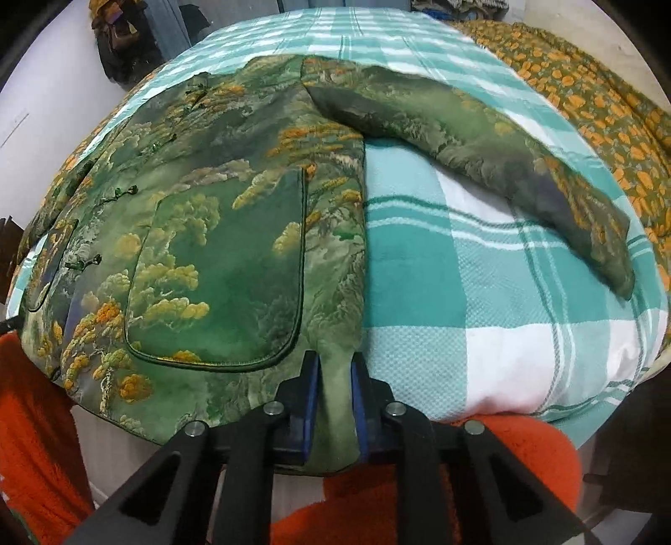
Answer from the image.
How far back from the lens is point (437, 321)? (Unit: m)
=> around 0.148 metres
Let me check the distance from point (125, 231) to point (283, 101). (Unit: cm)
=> around 22.9 centimetres
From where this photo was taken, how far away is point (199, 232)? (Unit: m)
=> around 0.165 metres
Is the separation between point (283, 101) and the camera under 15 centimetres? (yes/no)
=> no
